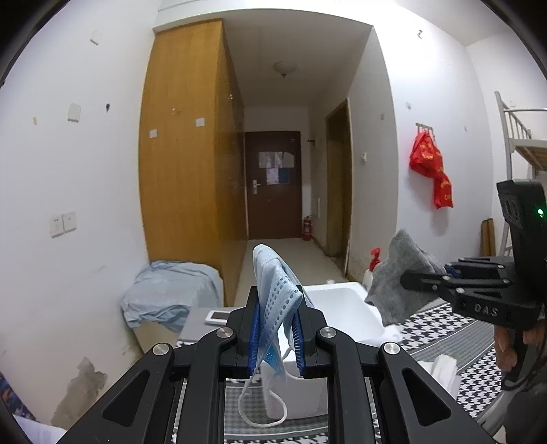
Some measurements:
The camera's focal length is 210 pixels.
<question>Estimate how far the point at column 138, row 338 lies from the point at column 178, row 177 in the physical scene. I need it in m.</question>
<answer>It comes to 1.09 m.</answer>
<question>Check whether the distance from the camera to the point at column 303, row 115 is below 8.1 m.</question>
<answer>yes</answer>
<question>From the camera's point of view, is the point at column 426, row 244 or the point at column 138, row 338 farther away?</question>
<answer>Looks like the point at column 426, row 244.</answer>
